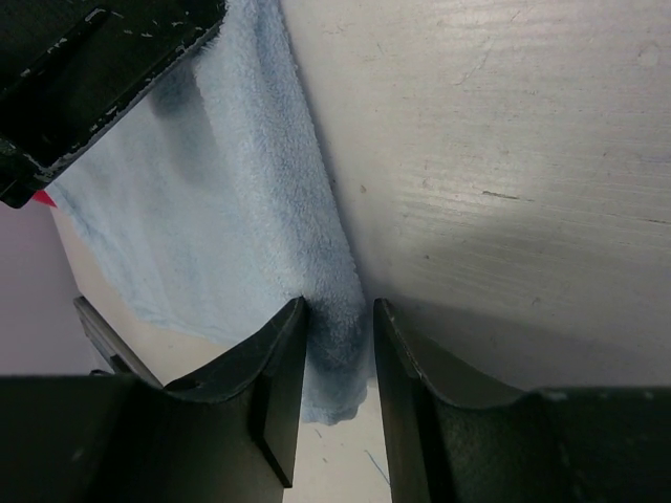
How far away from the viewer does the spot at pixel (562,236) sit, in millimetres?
98mm
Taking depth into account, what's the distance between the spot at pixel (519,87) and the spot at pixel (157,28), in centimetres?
11.1cm
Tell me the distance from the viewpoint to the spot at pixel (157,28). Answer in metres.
0.130m
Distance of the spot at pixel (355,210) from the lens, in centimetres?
14.6cm
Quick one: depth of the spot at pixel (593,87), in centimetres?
8.4cm
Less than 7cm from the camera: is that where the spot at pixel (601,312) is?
nope
